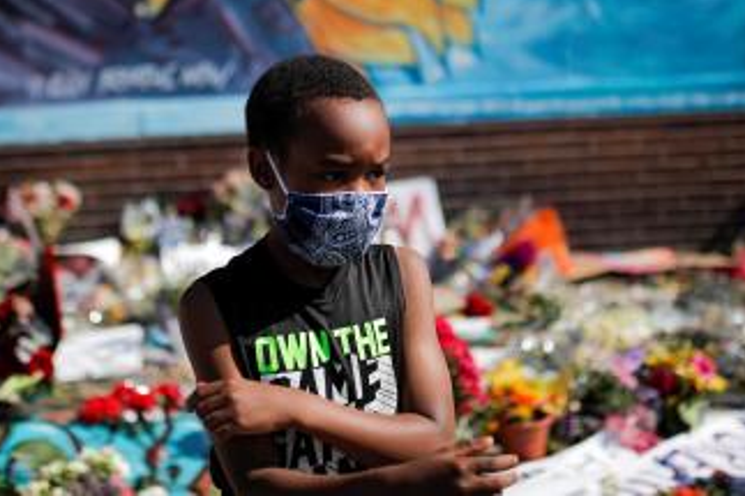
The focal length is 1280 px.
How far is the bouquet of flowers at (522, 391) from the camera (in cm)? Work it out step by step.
Edge pixels: (485, 391), (568, 391)
True size ≈ 32.0 cm
Apparent size = 568 - 485 = 83 px
Depth = focal length * true size / apparent size = 1280 * 32.0 / 83 = 493.5 cm
